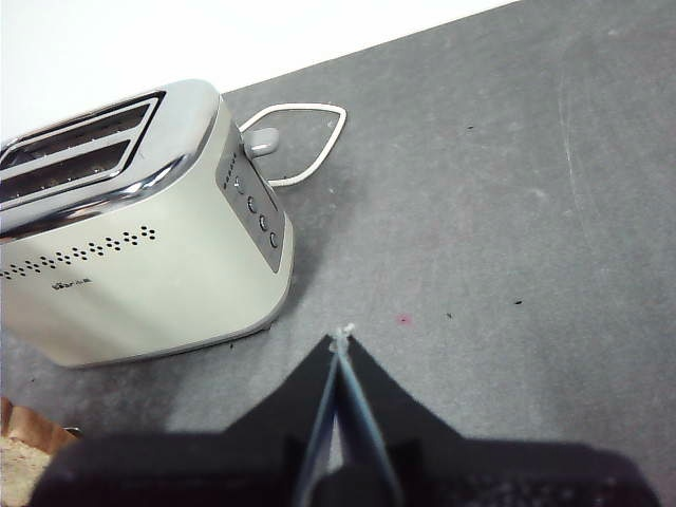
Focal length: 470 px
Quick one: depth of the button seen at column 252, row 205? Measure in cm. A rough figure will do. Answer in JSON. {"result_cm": 38}
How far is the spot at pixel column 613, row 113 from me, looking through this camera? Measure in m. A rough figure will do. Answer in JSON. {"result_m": 0.47}
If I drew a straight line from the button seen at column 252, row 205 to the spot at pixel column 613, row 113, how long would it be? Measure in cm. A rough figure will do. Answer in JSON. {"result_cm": 36}
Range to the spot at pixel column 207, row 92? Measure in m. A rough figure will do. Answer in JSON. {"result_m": 0.37}
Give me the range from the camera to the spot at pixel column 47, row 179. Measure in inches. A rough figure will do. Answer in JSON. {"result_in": 14}
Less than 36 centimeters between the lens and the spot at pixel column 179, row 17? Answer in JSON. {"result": false}
